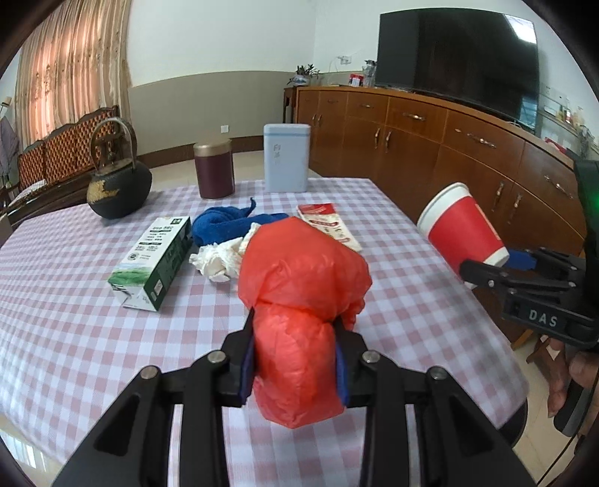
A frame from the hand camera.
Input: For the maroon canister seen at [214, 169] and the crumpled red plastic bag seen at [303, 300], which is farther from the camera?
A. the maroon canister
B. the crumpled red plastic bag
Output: A.
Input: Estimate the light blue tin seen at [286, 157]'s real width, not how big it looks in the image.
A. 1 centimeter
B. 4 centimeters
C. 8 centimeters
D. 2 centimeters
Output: C.
